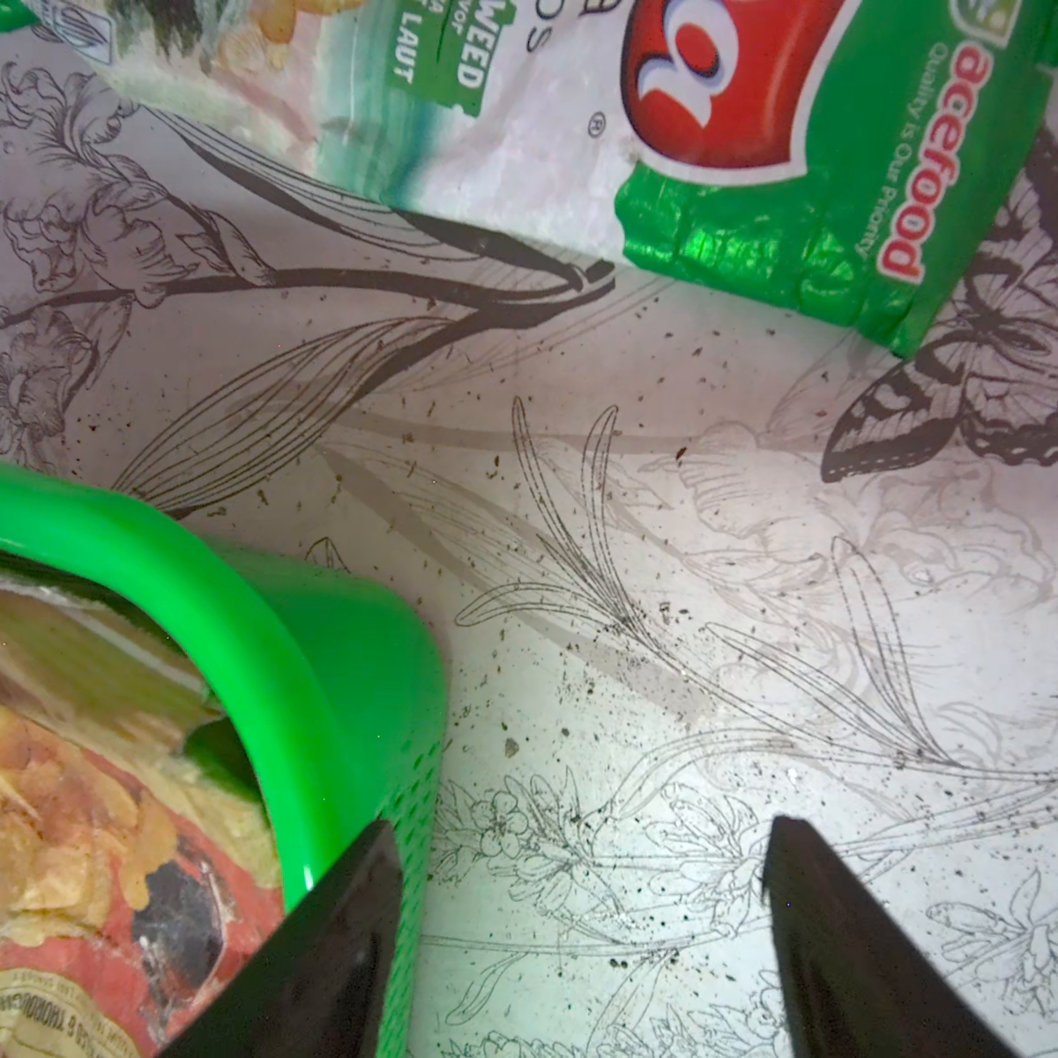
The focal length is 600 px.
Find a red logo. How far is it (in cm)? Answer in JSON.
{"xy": [722, 68], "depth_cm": 13.5}
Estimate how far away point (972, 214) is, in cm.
13.2
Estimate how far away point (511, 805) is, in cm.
20.0
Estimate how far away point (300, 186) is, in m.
0.200
